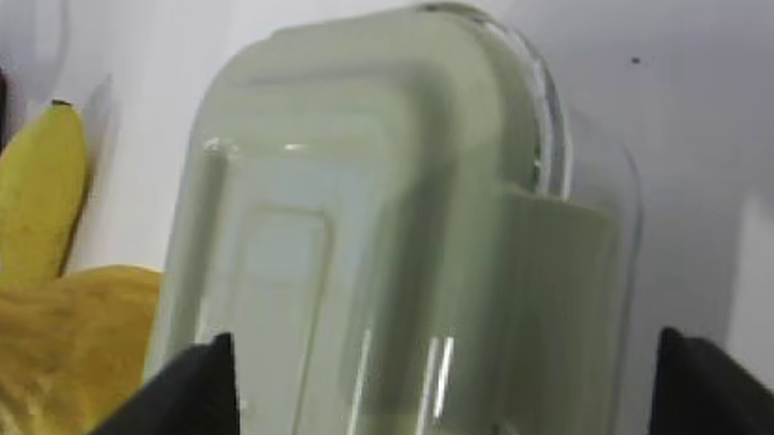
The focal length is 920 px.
The forward distance from the fingertips along the tool axis to the pear at (x=29, y=364) is 0.11 m.
Compared with the fingertips, the pear at (x=29, y=364) sits off to the side by 0.11 m to the left.
